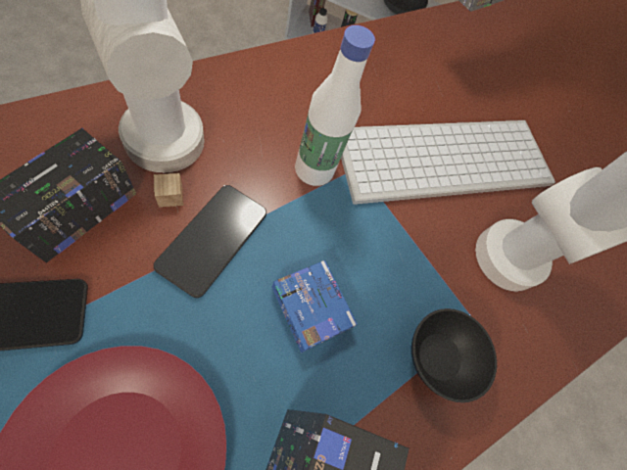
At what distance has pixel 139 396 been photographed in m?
0.41

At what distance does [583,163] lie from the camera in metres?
0.69

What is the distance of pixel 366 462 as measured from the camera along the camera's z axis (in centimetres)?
24.3

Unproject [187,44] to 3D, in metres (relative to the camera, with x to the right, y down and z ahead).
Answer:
(-0.490, -0.741, 1.487)

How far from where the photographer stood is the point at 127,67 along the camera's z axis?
0.36m

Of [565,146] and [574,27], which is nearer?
[565,146]

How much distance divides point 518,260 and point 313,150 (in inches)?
12.45

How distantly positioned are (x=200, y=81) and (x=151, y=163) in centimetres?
18.1

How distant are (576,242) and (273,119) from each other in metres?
0.44

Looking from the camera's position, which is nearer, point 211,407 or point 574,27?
point 211,407

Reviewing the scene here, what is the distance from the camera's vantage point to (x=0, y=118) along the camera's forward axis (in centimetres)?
51.4

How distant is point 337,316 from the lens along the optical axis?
463 mm

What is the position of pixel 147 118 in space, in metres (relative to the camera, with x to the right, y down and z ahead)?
(-0.199, -0.139, 0.457)

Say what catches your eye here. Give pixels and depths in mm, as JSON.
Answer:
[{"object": "phone", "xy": [210, 241], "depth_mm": 491}, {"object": "cube", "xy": [168, 190], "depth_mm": 485}, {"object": "box", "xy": [62, 194], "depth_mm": 410}, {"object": "bottle", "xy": [334, 110], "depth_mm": 428}]

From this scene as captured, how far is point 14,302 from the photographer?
42.1 cm

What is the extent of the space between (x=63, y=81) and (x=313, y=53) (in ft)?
3.60

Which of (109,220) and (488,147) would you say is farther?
(488,147)

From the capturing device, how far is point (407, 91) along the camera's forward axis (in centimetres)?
67.9
